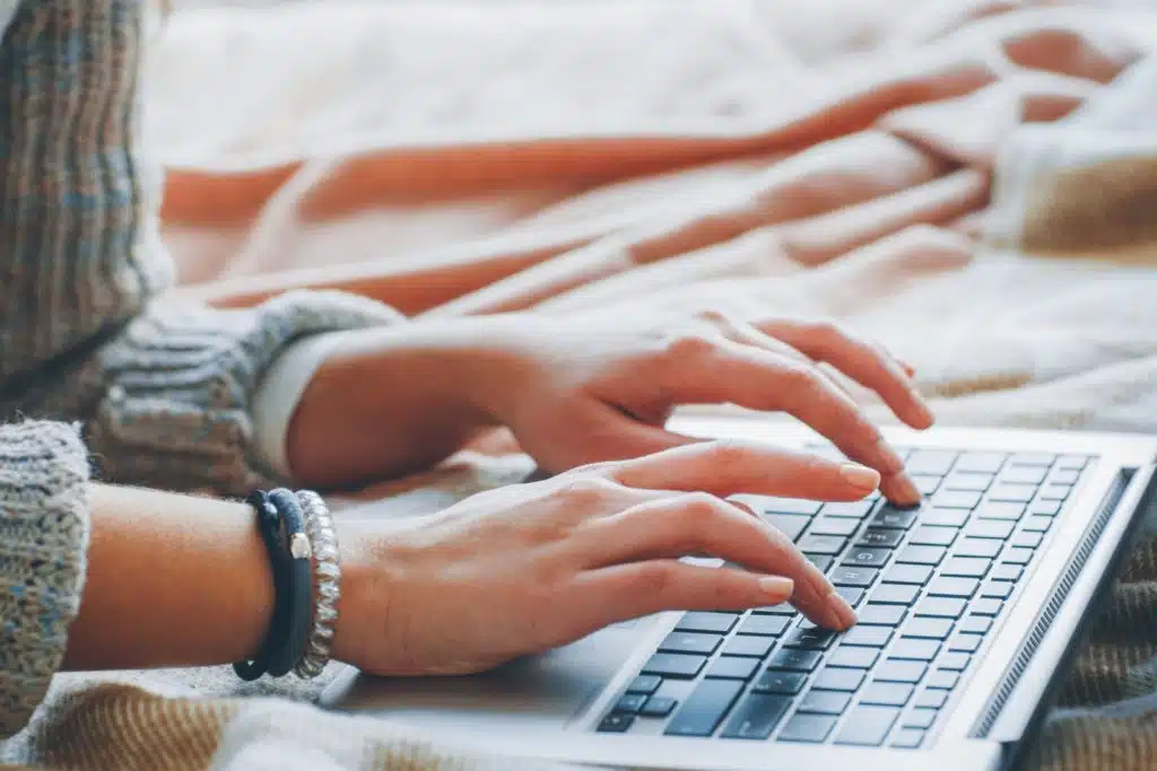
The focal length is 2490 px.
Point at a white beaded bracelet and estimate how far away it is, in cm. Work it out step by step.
Pixel: (322, 583)
Opposite edges: (318, 675), (320, 497)
Size in pixels = sqrt((320 - 318)^2 + (675 - 497)^2) = 178 px
Physical size: about 6.1 cm
Distance = focal length * physical size / size in pixels = 2490 * 6.1 / 178 = 85.3 cm
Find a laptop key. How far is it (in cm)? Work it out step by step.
Pixel: (705, 708)
Opposite edges: (671, 735), (738, 681)
Size in pixels = sqrt((738 - 671)^2 + (735 - 681)^2) = 86 px
Physical size: about 2.7 cm
Distance = focal length * physical size / size in pixels = 2490 * 2.7 / 86 = 78.2 cm
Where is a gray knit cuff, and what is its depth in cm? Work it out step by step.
Pixel: (203, 388)
Opposite edges: (95, 463), (345, 294)
Size in pixels = sqrt((345 - 95)^2 + (463 - 294)^2) = 302 px
Physical size: about 13.2 cm
Distance = focal length * physical size / size in pixels = 2490 * 13.2 / 302 = 108.8 cm
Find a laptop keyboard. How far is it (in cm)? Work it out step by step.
Pixel: (893, 597)
Opposite edges: (597, 729), (1090, 460)
Size in pixels = sqrt((1090 - 597)^2 + (729 - 460)^2) = 562 px
Physical size: about 18.8 cm
Distance = focal length * physical size / size in pixels = 2490 * 18.8 / 562 = 83.3 cm
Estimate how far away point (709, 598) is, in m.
0.82
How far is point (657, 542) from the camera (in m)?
0.83
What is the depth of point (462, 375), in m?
1.04
